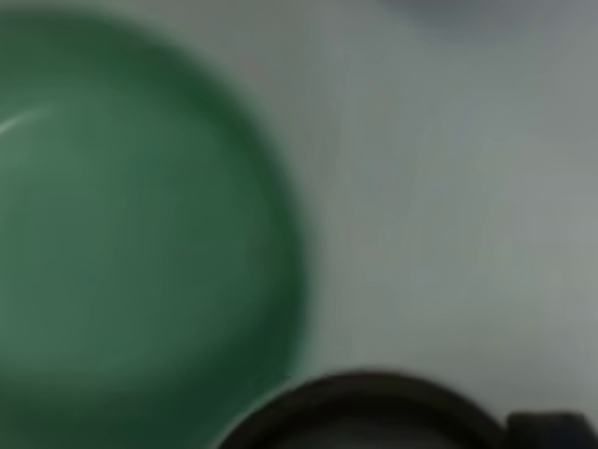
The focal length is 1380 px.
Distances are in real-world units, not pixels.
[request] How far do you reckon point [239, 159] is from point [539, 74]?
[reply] 75 millimeters
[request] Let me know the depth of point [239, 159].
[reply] 329 millimeters
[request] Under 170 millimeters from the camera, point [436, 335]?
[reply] No
